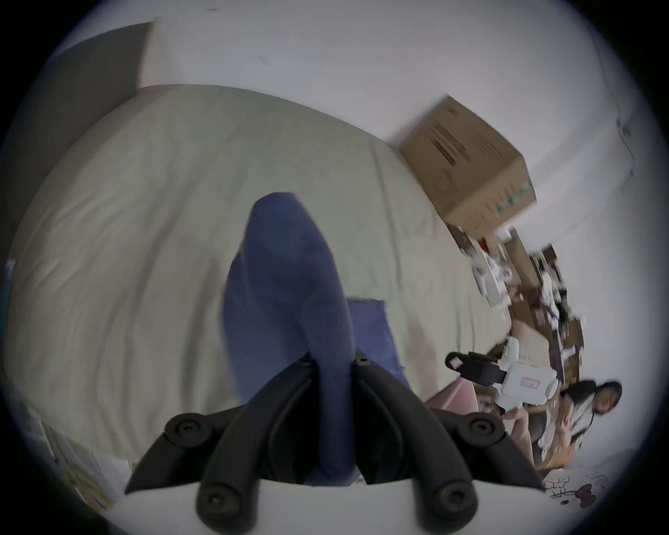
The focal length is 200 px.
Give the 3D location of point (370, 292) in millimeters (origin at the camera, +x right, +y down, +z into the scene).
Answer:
(73, 49, 397)

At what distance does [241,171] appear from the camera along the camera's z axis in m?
0.377

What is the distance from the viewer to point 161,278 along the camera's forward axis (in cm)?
21.2

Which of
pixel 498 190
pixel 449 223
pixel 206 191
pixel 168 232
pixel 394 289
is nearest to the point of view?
pixel 168 232

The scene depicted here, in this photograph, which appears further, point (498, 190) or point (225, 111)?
point (498, 190)

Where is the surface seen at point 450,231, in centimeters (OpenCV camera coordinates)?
(56.4, -18.1, 85.4)

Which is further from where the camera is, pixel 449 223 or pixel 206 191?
pixel 449 223

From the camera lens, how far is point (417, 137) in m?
0.918

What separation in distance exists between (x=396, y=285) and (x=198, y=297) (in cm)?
39.8

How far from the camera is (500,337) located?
27.51 inches

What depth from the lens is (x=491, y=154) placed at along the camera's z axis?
0.563m

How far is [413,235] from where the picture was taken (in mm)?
608

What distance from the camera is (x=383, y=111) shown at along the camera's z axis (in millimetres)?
820

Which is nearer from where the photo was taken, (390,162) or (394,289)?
(394,289)

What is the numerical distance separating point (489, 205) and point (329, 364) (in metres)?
1.028

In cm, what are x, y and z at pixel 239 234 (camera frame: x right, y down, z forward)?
(-16.2, -5.8, 31.0)

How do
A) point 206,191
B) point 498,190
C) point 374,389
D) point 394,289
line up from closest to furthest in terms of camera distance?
point 374,389, point 206,191, point 394,289, point 498,190

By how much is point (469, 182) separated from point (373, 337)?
0.777 m

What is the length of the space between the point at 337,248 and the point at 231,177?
275 mm

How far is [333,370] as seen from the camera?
86 mm

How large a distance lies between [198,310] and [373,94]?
1118 mm

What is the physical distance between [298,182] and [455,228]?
2.708 ft

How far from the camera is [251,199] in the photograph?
13.97 inches
